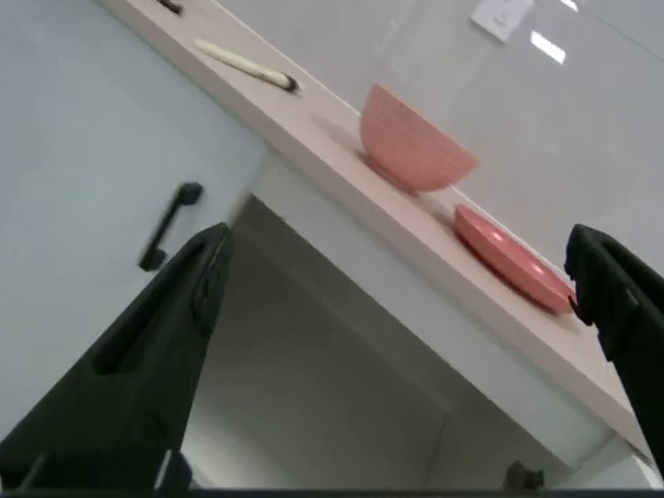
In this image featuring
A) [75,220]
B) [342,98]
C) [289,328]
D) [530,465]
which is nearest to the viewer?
[530,465]

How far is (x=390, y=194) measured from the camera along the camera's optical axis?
1.329ft

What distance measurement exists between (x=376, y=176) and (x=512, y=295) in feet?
0.570

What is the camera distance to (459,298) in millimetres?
317

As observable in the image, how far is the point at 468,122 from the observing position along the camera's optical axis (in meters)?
0.874

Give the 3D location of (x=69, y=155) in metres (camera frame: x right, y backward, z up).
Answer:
(-0.277, -0.501, 0.099)

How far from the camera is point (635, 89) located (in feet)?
2.404

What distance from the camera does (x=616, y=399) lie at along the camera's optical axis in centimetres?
28.7

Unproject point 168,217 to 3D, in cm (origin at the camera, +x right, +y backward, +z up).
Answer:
(-15.1, -43.2, 2.9)

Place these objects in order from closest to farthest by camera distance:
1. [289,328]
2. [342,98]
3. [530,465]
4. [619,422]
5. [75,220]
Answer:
[619,422], [530,465], [75,220], [289,328], [342,98]

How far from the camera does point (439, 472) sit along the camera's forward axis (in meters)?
0.657

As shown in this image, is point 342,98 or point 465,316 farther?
point 342,98

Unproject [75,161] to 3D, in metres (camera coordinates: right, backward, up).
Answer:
(-0.270, -0.499, 0.093)

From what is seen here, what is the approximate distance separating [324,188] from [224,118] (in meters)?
0.123

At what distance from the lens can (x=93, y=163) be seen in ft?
1.601

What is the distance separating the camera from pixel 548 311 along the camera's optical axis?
39.7cm

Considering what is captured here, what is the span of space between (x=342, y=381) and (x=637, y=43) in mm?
765

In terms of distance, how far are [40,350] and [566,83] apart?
35.81 inches

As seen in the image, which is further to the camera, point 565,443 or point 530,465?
point 530,465

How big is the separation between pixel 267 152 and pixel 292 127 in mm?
30

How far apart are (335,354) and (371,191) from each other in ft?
1.641

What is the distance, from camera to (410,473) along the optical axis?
0.663 m

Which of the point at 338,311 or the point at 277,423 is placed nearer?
the point at 277,423
